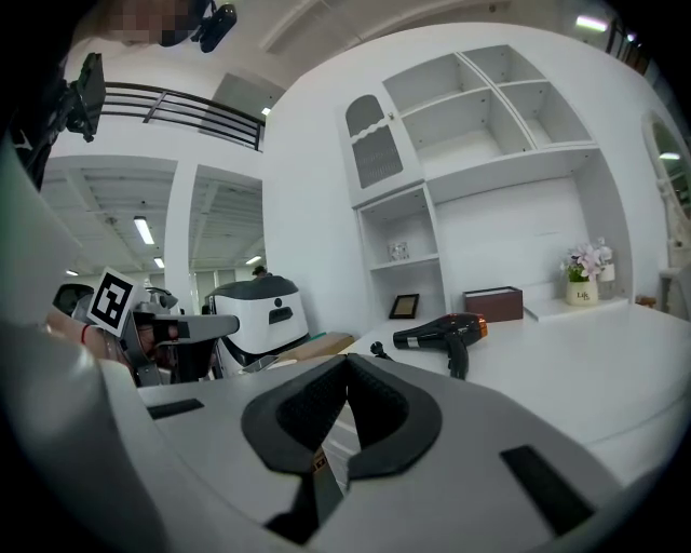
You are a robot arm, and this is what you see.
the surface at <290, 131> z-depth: 1.32 m.
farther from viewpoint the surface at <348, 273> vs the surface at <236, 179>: The surface at <236, 179>.
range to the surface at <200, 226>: 2.33 m.
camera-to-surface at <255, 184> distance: 1.80 m.
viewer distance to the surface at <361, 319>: 0.94 m.
